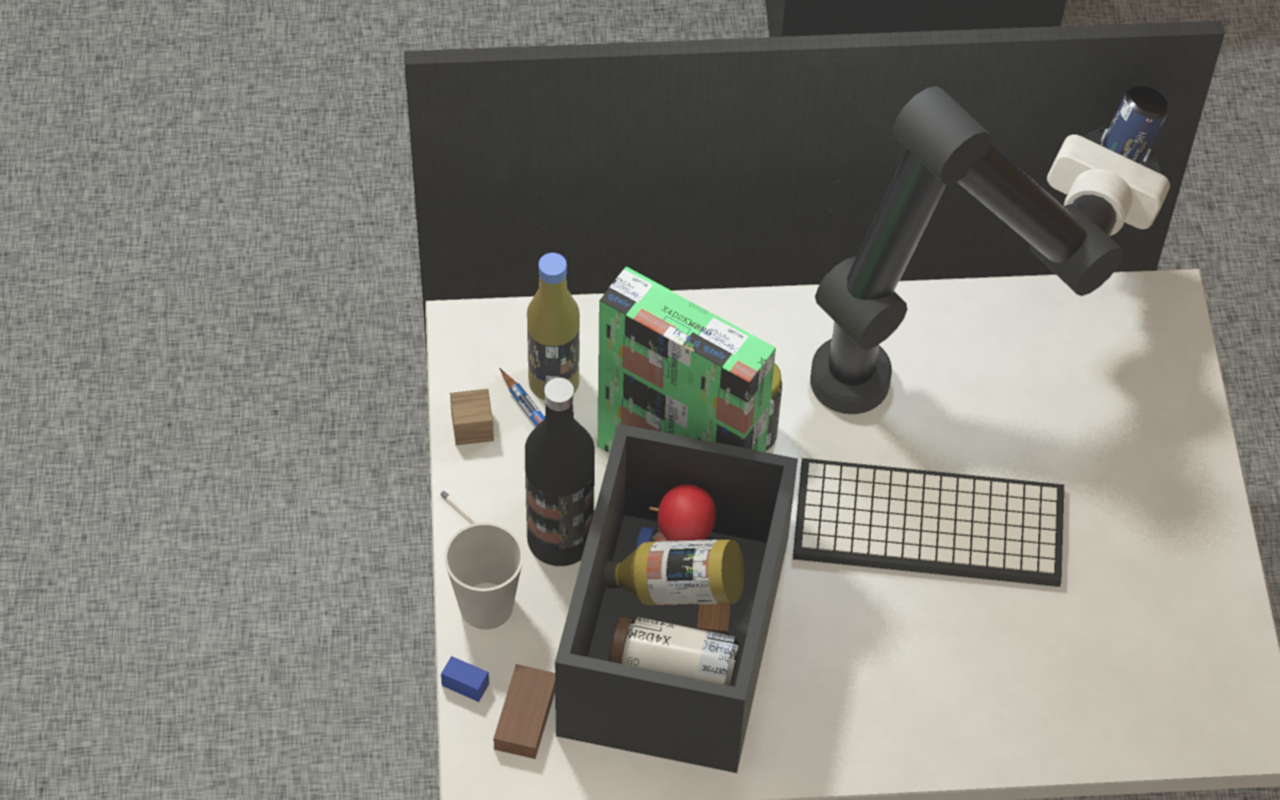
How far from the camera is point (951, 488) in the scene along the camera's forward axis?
10.694ft

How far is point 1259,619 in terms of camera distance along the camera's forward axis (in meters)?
3.193

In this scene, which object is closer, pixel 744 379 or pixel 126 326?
pixel 744 379

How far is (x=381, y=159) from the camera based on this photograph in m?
4.418

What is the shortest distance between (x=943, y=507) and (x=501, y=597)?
0.523 m

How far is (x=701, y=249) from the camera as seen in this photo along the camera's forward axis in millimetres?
3622

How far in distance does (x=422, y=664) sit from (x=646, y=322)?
3.431ft

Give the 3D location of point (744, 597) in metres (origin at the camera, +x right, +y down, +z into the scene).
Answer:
(0.116, 0.220, 3.193)

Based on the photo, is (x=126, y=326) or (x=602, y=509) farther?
(x=126, y=326)

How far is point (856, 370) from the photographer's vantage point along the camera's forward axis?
3287mm

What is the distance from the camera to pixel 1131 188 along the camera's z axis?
10.810 feet

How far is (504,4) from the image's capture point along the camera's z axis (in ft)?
15.077

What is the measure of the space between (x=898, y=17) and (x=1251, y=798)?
1.298m

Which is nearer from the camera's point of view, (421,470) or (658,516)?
(658,516)

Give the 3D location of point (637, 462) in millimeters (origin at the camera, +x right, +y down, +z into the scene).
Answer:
(-3, 69, 3149)

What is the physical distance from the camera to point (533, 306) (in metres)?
3.215

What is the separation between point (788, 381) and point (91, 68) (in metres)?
1.627
